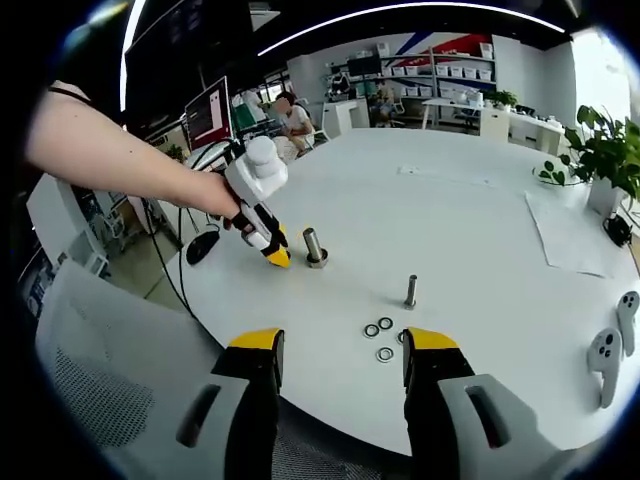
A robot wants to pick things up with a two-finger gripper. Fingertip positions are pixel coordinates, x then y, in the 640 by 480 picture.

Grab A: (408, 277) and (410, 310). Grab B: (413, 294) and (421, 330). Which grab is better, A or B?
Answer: A

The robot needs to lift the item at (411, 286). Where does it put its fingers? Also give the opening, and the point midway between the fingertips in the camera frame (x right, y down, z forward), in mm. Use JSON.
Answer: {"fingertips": [[397, 282], [426, 303]], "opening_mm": 49, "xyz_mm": [93, 68, 245]}

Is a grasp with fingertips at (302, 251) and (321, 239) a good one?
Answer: Yes

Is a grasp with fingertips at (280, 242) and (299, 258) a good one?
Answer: No

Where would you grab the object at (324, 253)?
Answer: [[295, 249], [332, 244]]

